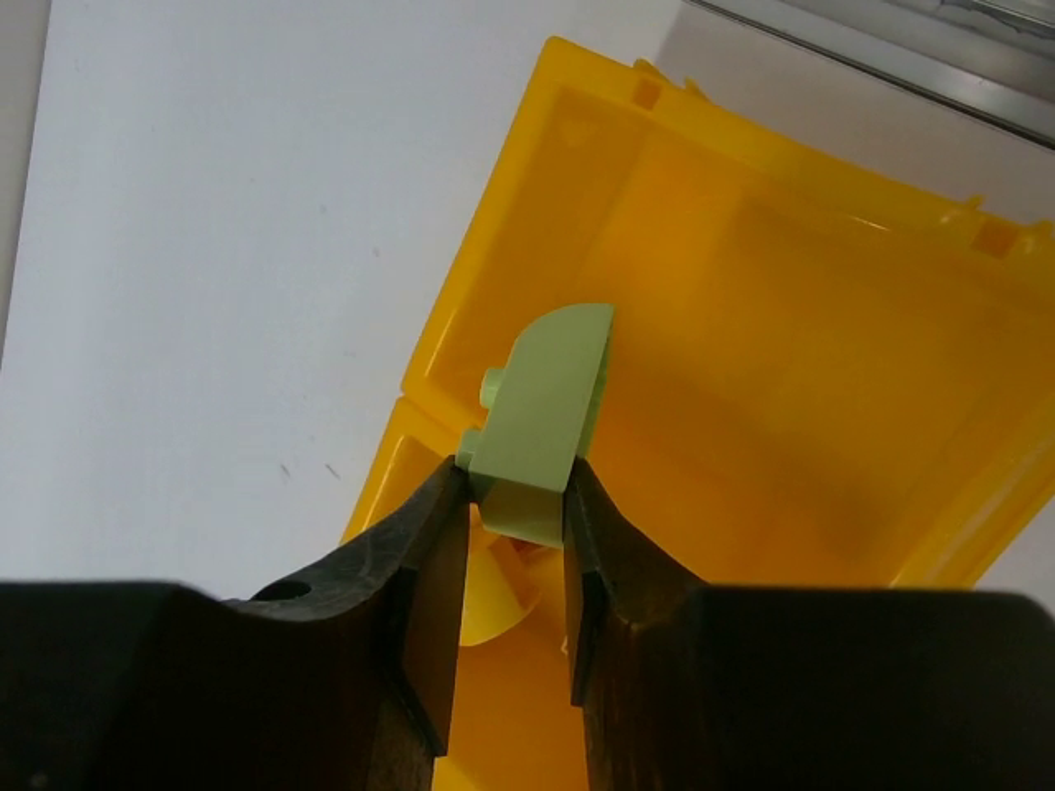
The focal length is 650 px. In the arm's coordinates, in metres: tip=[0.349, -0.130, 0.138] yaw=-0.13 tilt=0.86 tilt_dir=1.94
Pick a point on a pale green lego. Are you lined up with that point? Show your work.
Pale green lego: pixel (544, 399)
Spot straight below the gripper: (516, 473)
Gap right in the picture ≈ 0.009 m
Gap up in the picture ≈ 0.018 m
Picture right, in the arm's axes = (cos(yaw), sin(yaw)) = (cos(-0.13), sin(-0.13)) = (0.992, -0.130)
Picture up, in the arm's axes = (-sin(yaw), cos(yaw)) = (0.130, 0.992)
Move = gap right × picture right + gap up × picture up = 0.009 × (0.992, -0.130) + 0.018 × (0.130, 0.992) = (0.011, 0.017) m
Goal = tip + move = (0.349, -0.130) + (0.011, 0.017) = (0.360, -0.113) m
Distance to move = √(0.011² + 0.017²) = 0.02025 m
Lined up (within 0.02 m)? 0.02025 ≥ 0.02, so no
